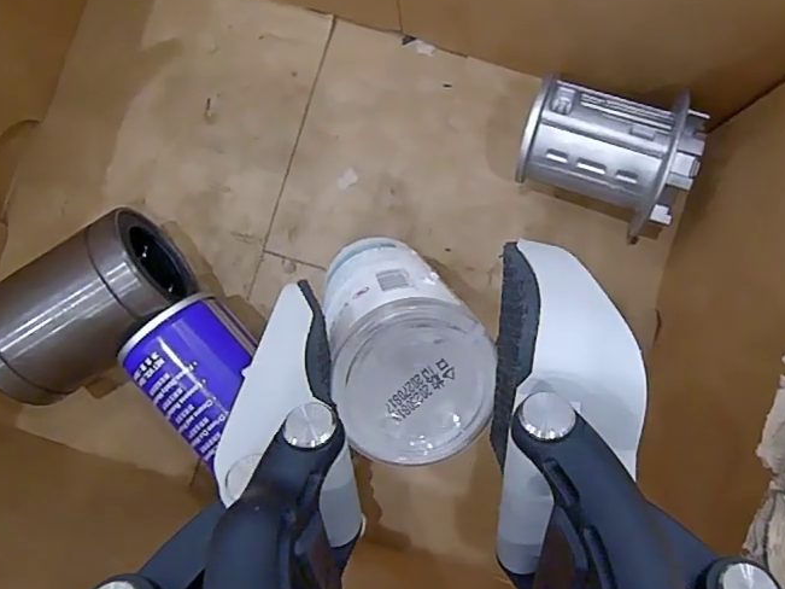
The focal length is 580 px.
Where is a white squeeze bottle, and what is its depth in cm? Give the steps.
Pixel: (410, 350)
Edge pixels: (333, 359), (488, 339)
Span in the image = √((488 − 333)² + (359 − 339)²) = 156 px
Physical span ≈ 2.9 cm
Depth = focal length × physical span / span in the image = 580 × 2.9 / 156 = 10.8 cm
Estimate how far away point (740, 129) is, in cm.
21.9
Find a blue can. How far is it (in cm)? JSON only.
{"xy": [191, 355], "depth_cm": 21.4}
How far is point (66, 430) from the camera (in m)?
0.256
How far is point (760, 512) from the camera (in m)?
0.123
